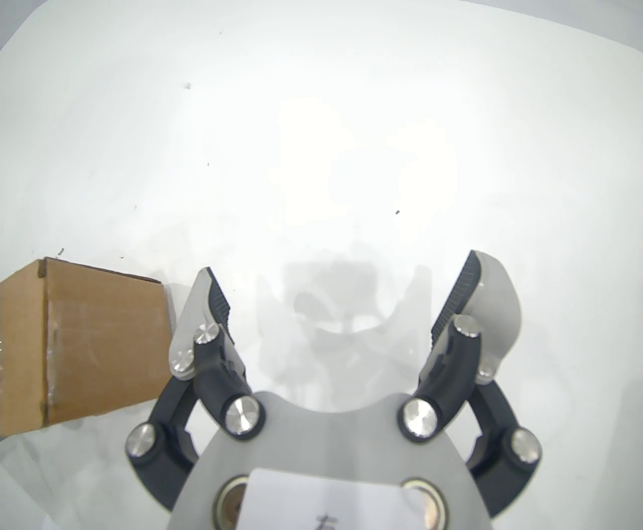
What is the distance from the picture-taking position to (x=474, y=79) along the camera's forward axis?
0.674 feet

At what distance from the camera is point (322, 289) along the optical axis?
0.571 feet

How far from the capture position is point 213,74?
23.9cm

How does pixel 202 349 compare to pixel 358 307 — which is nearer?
pixel 202 349

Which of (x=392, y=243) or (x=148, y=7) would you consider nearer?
(x=392, y=243)

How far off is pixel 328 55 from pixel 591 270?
0.928 ft

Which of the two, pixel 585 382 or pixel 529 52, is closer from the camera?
pixel 585 382

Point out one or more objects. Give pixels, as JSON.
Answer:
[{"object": "carton", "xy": [85, 346]}]

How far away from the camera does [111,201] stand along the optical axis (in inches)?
8.40

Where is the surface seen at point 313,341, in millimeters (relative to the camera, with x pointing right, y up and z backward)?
(-11, -62, -166)

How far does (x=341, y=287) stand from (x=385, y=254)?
0.040 m

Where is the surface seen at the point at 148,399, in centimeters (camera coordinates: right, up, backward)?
(-11.6, -9.5, -14.2)

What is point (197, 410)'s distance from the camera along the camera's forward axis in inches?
6.34

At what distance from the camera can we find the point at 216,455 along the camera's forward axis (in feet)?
0.160

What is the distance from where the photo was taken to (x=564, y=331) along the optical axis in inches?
5.98

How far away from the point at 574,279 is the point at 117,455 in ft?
1.165

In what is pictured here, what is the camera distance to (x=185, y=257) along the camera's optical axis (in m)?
0.191

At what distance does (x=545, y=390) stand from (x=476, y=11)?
341 millimetres
